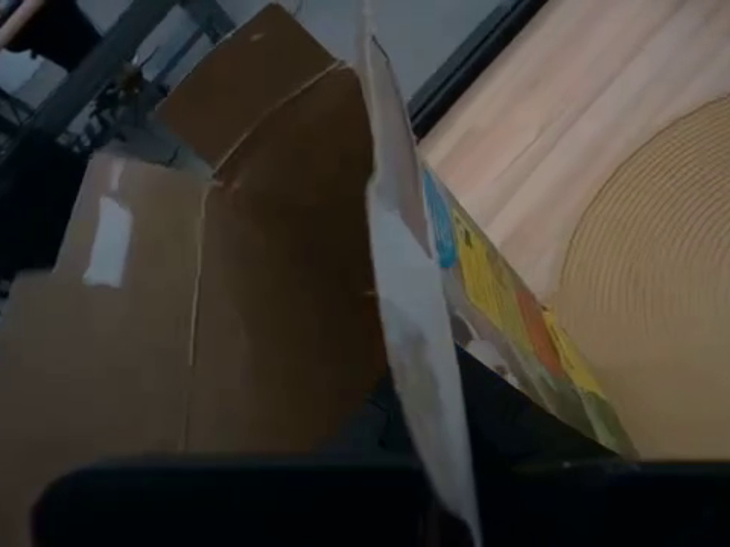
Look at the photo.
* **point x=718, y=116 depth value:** 0.355 m
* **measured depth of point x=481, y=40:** 0.503 m
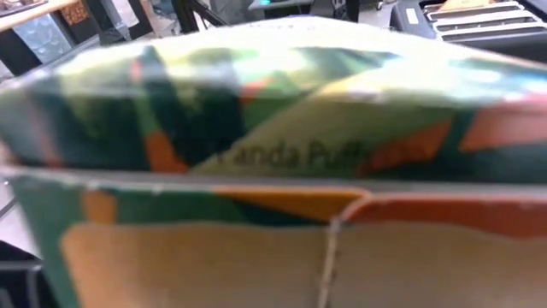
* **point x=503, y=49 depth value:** 0.391 m
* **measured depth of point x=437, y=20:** 0.516 m
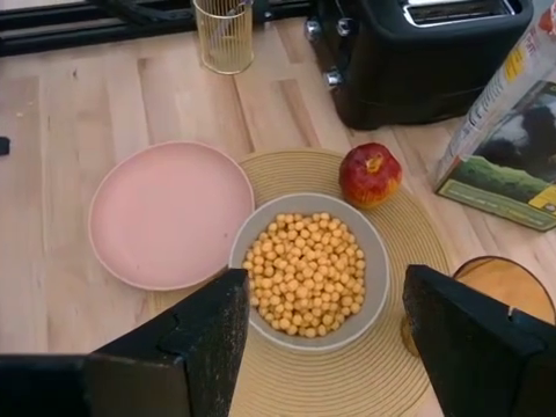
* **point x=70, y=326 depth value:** 0.421 m
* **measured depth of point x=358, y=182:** 0.435 m
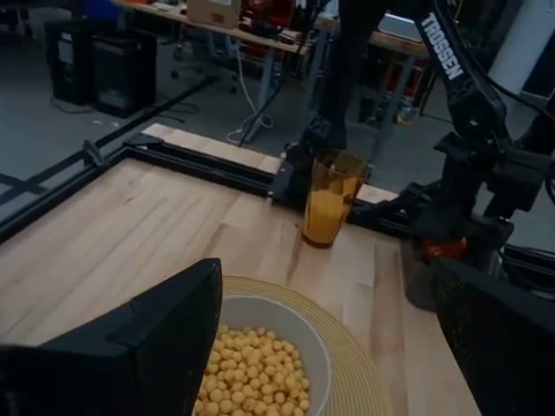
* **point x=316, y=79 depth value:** 2.624 m
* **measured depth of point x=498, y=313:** 0.074 m
